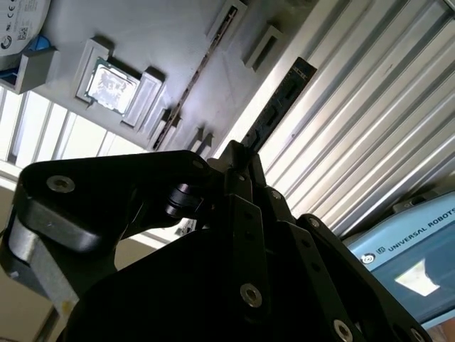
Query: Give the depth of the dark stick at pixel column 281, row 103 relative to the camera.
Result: 5.3 in
